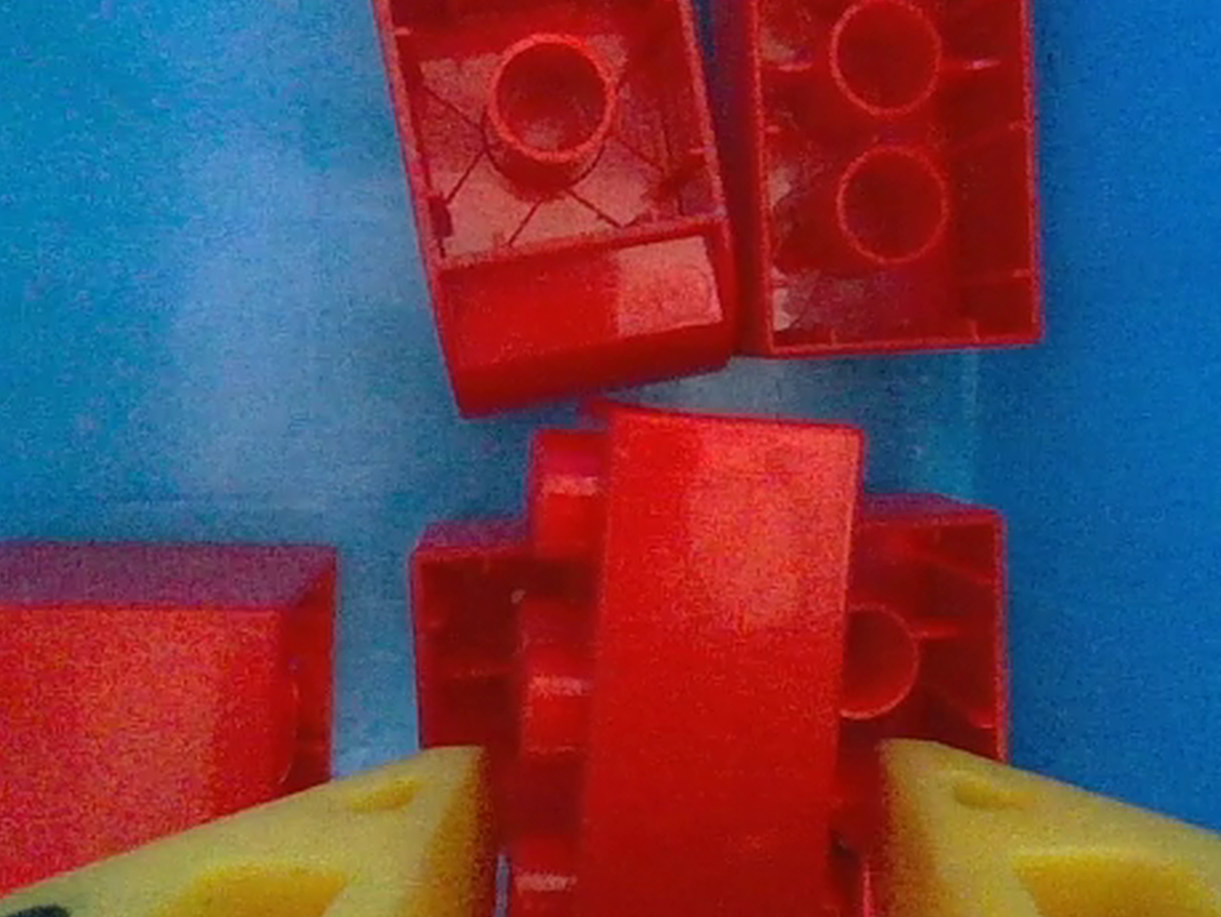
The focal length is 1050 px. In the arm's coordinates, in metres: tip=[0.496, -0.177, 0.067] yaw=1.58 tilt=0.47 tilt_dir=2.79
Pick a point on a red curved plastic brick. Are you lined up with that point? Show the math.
Red curved plastic brick: pixel (705, 675)
Going straight down, the gripper lands at: (678, 802)
Offset right in the picture ~ 0.000 m
Offset up in the picture ~ 0.015 m
Picture right, in the arm's axes = (cos(yaw), sin(yaw)) = (cos(1.58), sin(1.58)) = (-0.009, 1.000)
Picture up, in the arm's axes = (-sin(yaw), cos(yaw)) = (-1.000, -0.009)
Move = offset right * picture right + offset up * picture up = 0.000 * (-0.009, 1.000) + 0.015 * (-1.000, -0.009) = (-0.015, 0.000) m
Target = tip + move = (0.496, -0.177) + (-0.015, 0.000) = (0.481, -0.177) m
Distance to move = sqrt((-0.015)**2 + 0.000**2) = 0.015 m
Lined up (within 0.02 m)? 0.015 < 0.02, so yes
